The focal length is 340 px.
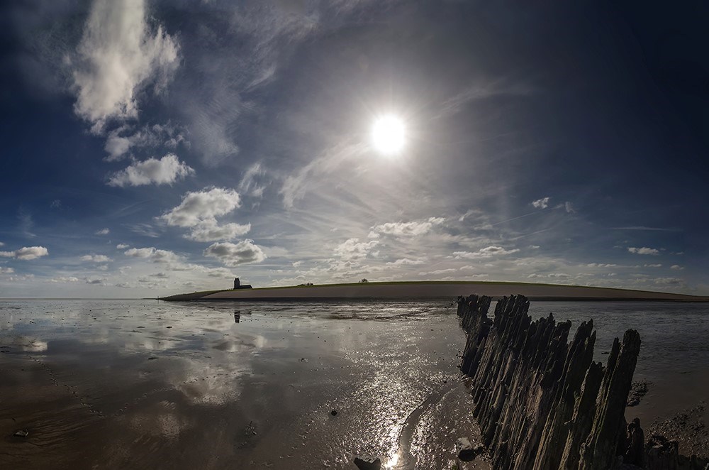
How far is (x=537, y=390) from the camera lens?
243 inches

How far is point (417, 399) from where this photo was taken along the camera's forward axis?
10031 mm

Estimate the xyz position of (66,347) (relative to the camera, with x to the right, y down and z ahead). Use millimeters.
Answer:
(-15682, 6115, 18453)

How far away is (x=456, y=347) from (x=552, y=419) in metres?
13.5

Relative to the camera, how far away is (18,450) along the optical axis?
24.0 feet

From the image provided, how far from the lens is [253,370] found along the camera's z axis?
43.7ft

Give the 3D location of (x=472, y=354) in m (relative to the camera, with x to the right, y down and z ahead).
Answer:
(4.86, 4.92, 13.98)

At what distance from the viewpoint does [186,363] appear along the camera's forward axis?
47.8 ft

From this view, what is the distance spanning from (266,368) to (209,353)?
15.6 ft

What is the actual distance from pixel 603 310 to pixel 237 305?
57.1 m

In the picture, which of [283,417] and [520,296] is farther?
[520,296]

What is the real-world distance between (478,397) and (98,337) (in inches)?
922

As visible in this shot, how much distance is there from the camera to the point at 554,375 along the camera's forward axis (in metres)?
6.09

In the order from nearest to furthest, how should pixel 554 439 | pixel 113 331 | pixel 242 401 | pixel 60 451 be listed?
pixel 554 439
pixel 60 451
pixel 242 401
pixel 113 331

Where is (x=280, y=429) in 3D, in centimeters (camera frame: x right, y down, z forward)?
(-181, 475, 827)

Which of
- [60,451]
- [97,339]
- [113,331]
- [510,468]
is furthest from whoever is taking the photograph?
[113,331]

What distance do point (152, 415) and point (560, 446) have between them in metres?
9.55

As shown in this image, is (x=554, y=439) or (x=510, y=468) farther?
(x=510, y=468)

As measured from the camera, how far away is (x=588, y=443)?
14.9 feet

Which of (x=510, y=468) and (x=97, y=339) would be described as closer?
(x=510, y=468)

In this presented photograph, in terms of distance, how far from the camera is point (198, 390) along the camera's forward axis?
11.0 m

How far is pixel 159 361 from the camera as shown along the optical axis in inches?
588

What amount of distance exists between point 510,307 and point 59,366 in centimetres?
1798
